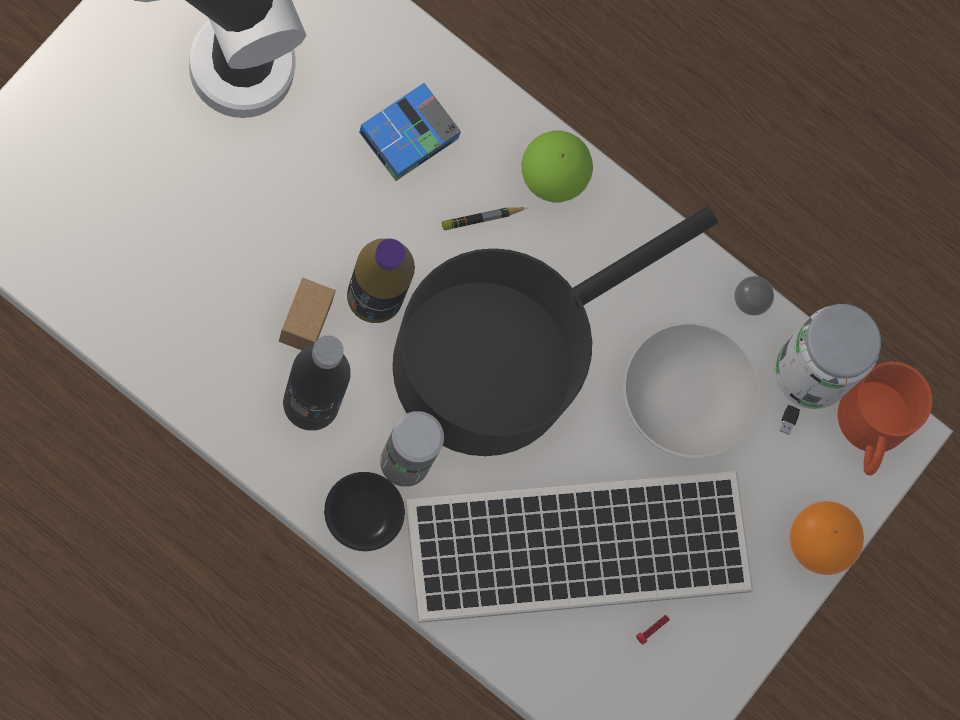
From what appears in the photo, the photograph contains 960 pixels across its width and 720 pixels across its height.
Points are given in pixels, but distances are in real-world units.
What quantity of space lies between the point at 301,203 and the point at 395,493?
337mm

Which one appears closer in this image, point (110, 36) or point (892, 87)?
point (110, 36)

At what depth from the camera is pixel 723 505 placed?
301.1 centimetres

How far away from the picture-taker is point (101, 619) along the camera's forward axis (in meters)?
3.817

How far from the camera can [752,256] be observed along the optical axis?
4.063 metres

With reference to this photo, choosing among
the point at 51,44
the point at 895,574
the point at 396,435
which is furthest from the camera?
the point at 895,574

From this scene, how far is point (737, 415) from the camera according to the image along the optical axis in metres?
3.036

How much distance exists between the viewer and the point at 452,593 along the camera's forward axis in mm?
2950

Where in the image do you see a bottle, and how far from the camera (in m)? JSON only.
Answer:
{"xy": [317, 384], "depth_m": 2.833}

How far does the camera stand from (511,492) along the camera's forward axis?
9.802ft

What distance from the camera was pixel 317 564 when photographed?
387.3 cm

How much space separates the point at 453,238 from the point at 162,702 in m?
1.027

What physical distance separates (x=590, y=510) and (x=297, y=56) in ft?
1.941

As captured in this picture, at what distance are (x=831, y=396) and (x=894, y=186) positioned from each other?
3.845 feet

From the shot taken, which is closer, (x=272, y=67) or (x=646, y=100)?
(x=272, y=67)

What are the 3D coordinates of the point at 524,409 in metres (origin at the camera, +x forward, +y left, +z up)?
(3.022, -0.048, -0.053)

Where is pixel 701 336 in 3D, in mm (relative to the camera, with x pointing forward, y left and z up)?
(3044, -238, 25)

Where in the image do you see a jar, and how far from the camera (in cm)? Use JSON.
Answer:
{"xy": [828, 356], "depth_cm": 293.1}

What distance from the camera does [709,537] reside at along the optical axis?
9.846 ft
